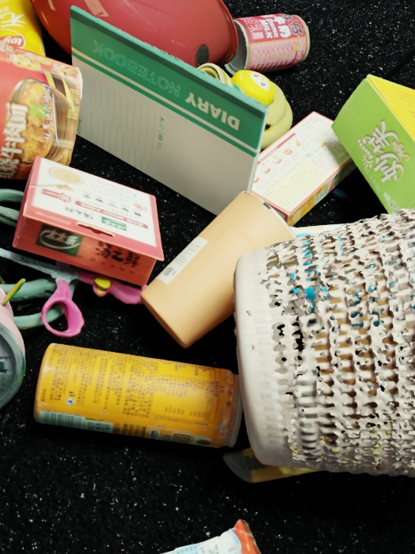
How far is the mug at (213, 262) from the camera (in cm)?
59.5
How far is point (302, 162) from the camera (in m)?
0.75
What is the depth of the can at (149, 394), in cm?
53.2
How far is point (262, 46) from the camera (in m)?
0.86
